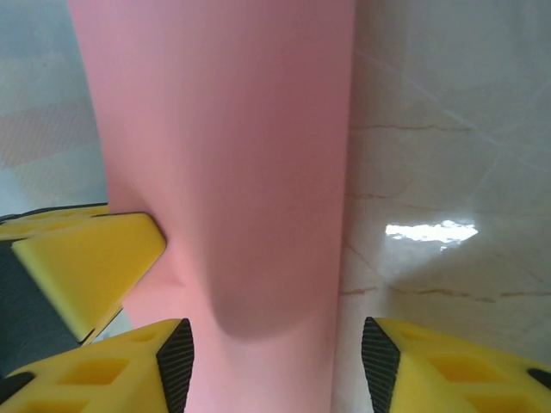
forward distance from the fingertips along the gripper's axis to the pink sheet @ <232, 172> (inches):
0.9
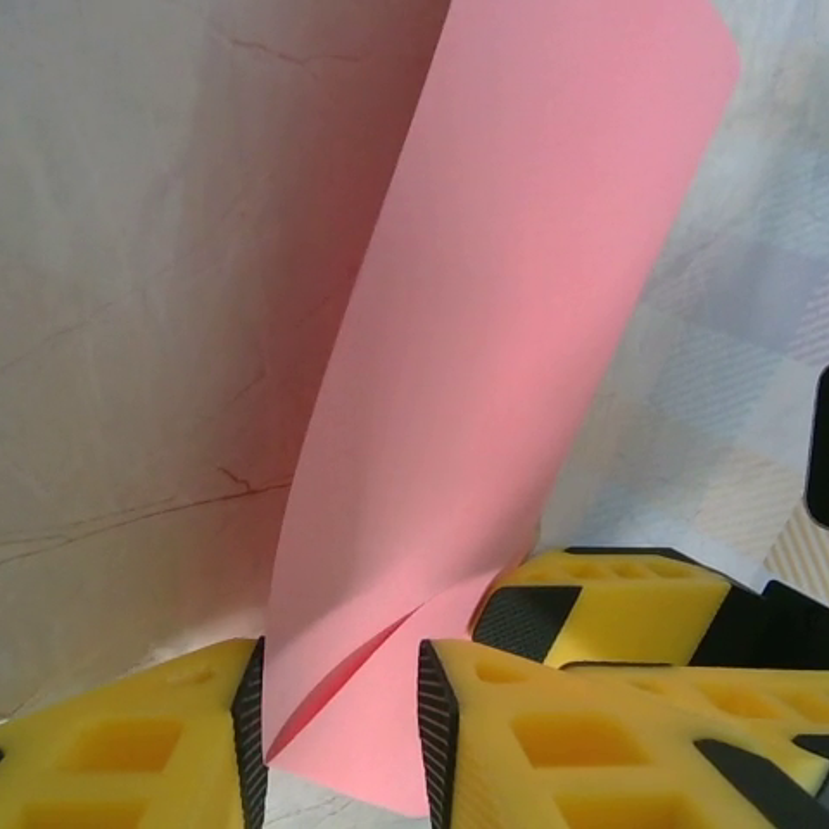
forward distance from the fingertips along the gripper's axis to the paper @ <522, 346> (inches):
1.7
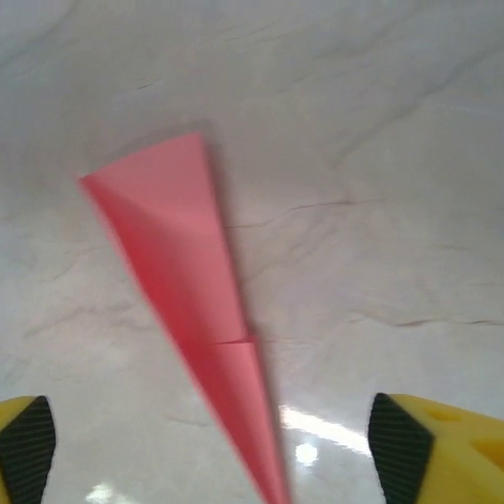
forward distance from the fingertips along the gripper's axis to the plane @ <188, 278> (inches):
4.8
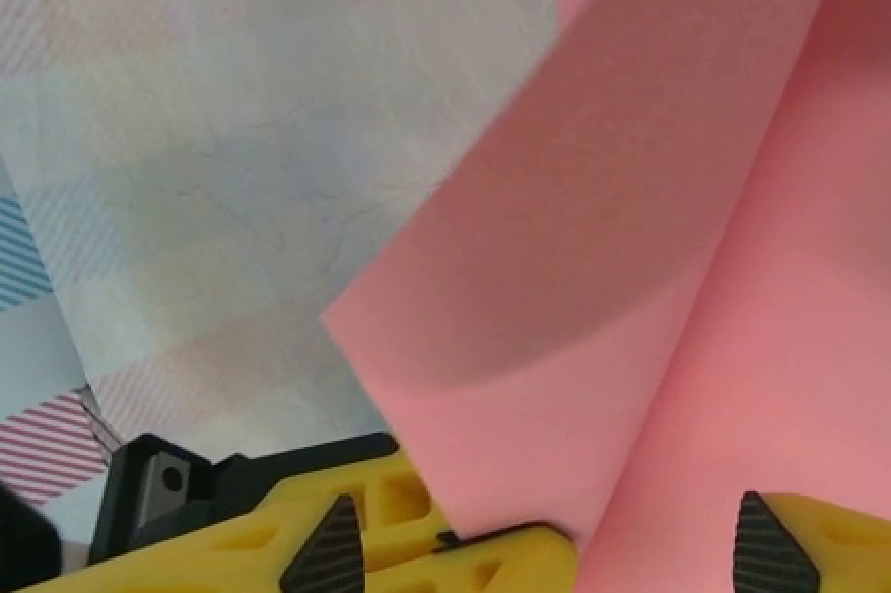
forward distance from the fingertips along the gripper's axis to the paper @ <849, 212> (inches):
1.4
